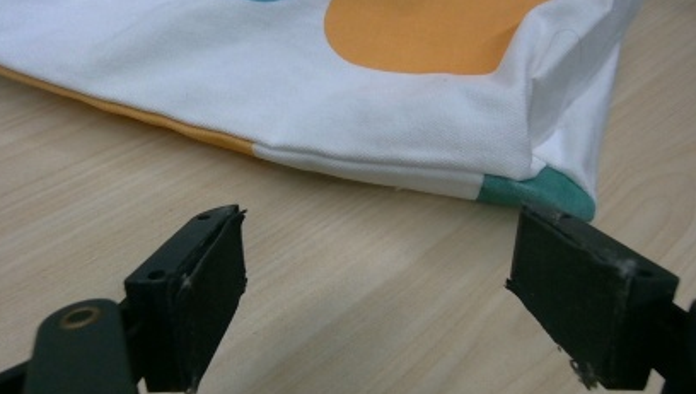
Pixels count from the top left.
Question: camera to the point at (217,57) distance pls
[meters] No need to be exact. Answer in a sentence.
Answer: The distance between the lens and the point at (217,57) is 0.18 m.

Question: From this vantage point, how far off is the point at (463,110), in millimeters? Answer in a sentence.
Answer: The depth of the point at (463,110) is 138 mm.

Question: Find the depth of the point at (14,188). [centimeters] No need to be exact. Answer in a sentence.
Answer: The point at (14,188) sits 15 cm from the camera.

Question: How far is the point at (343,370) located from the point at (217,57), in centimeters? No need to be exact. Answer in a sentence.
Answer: The estimated distance from the point at (217,57) to the point at (343,370) is 15 cm.

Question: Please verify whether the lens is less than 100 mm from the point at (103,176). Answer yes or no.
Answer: no

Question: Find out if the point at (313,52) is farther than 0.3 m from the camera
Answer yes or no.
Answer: no

